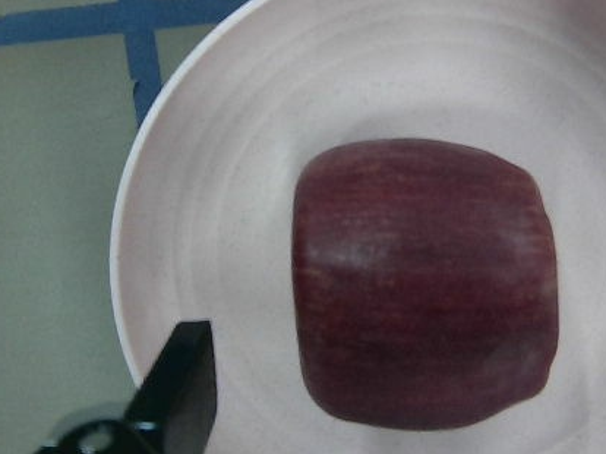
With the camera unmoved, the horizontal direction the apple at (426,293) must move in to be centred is left.
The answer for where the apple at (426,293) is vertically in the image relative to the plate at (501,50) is down.
